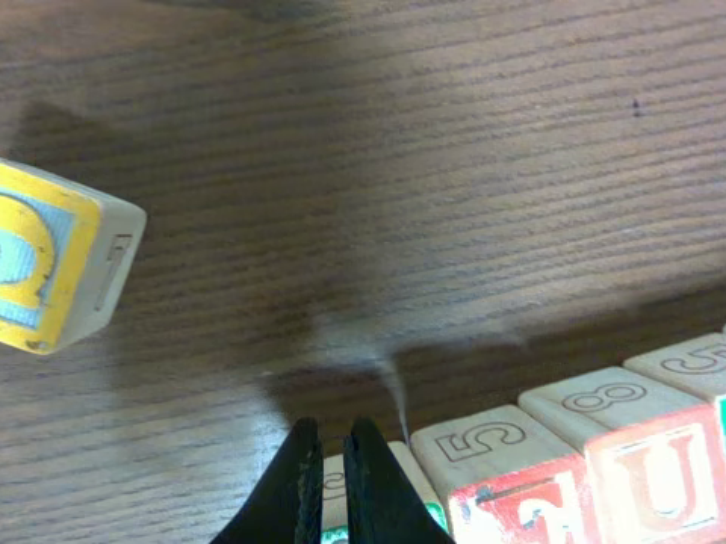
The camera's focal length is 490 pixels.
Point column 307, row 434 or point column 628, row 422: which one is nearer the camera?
Point column 307, row 434.
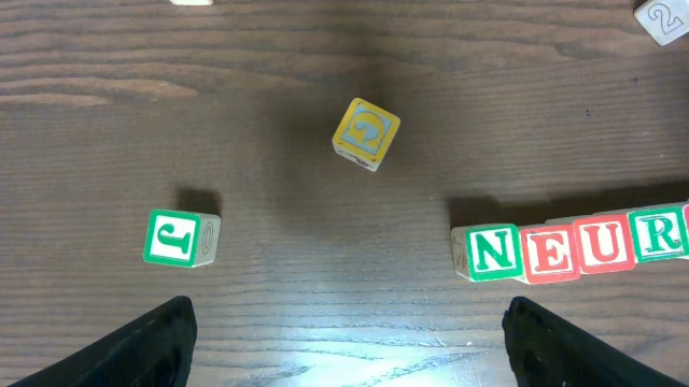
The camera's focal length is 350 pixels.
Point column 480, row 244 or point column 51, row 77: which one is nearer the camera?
Point column 480, row 244.
